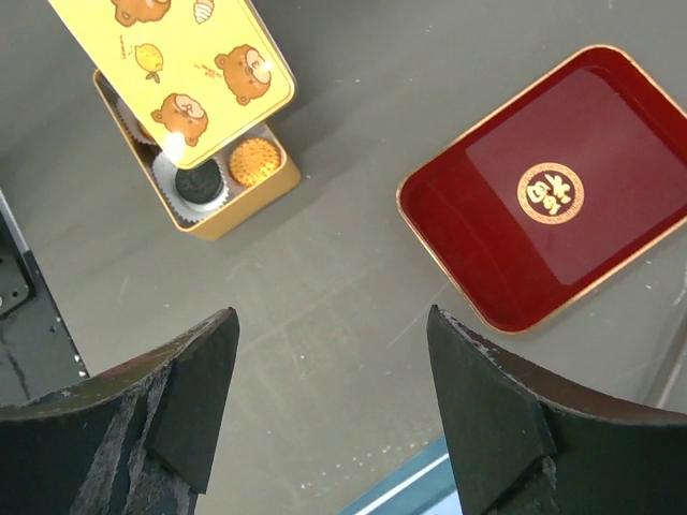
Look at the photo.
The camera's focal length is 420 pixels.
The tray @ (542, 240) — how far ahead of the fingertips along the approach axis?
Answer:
16.8 centimetres
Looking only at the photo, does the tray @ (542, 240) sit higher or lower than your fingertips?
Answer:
higher
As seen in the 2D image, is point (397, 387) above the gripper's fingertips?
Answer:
no
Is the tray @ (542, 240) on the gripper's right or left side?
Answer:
right
